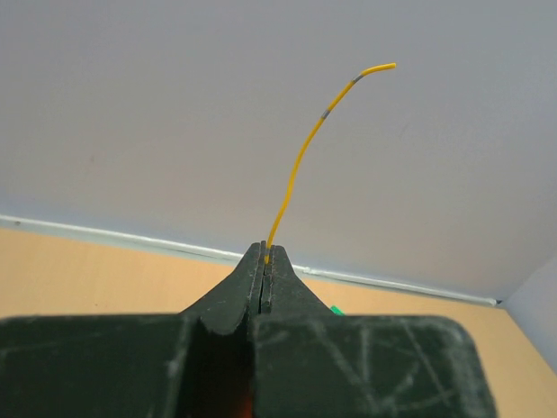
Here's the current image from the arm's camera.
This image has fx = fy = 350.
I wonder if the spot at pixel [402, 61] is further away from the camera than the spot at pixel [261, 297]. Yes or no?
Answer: Yes.
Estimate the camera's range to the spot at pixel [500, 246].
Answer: Approximately 75.4 centimeters.
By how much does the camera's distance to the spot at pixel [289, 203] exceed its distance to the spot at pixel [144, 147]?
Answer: Approximately 9.8 centimeters.
